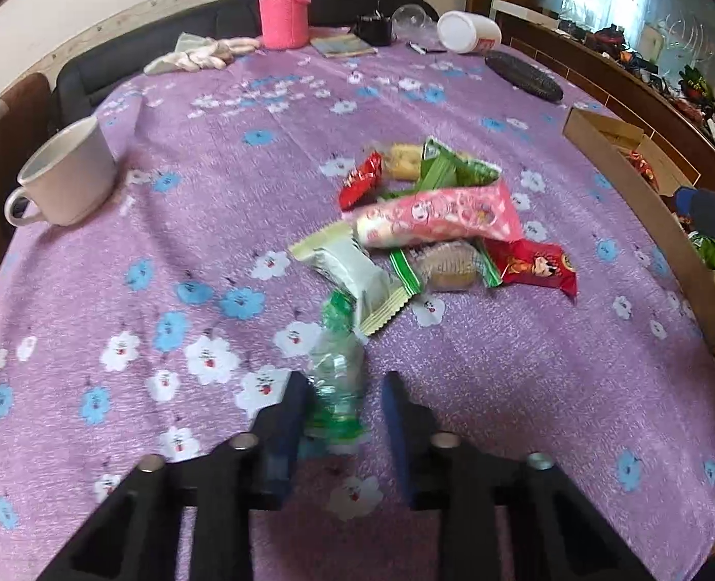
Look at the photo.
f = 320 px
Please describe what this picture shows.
A black two-fingered gripper is over a small green-ended wrapped sweet on a purple flowered tablecloth, with more wrapped sweets, a mug and a cardboard box around it.
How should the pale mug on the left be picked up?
Grip it gently by the handle or the sides and keep it upright in case there is something in it.
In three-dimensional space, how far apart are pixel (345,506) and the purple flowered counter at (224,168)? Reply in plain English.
Going straight from pixel (345,506) to the purple flowered counter at (224,168) covers 22.9 cm.
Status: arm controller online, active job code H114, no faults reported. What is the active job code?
H114
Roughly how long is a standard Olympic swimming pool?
An Olympic swimming pool is 50 metres long.
